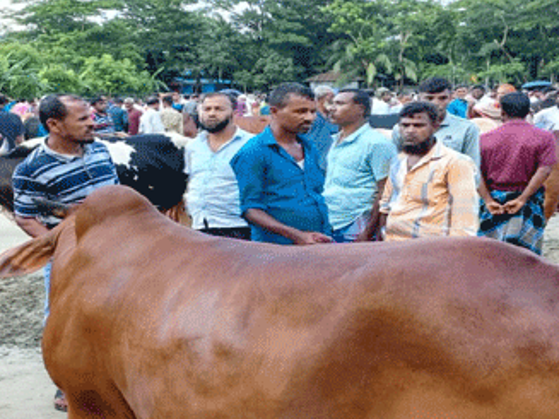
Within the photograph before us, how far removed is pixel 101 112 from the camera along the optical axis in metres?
16.7

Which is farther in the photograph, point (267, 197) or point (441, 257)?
point (267, 197)

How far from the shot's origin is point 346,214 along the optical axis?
16.2 feet

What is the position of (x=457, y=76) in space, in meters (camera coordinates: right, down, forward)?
(9.37, -7.02, 44.51)

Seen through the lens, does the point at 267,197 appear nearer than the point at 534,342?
No

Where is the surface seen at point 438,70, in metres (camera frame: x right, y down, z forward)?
(8.45, -7.35, 44.85)

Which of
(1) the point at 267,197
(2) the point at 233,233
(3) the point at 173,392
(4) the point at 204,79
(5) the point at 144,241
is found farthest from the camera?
(4) the point at 204,79

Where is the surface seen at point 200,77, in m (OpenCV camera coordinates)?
(-4.48, -7.45, 47.46)

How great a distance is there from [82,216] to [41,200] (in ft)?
3.73

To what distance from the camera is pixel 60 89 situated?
28214 mm

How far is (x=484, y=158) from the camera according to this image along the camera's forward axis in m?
6.10

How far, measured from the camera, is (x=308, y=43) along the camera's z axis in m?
48.4

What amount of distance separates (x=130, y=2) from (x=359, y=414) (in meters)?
45.8

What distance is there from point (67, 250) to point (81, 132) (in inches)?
58.9

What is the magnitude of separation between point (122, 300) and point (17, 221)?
207 centimetres

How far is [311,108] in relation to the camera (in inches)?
170

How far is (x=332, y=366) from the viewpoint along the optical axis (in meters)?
1.90

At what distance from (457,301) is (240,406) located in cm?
59

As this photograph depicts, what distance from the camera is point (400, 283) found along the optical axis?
74.8 inches

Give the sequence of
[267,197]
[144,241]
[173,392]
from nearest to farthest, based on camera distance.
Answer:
[173,392]
[144,241]
[267,197]

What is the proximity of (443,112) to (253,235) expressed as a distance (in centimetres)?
186

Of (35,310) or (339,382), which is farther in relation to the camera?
(35,310)

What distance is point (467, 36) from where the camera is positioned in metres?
44.0
